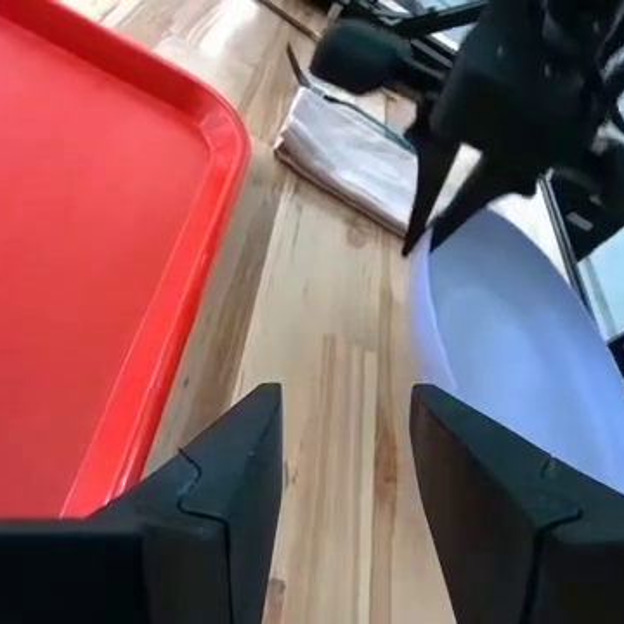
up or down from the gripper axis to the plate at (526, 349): Down.
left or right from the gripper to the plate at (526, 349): Right.
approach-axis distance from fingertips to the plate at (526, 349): 27.8 cm.
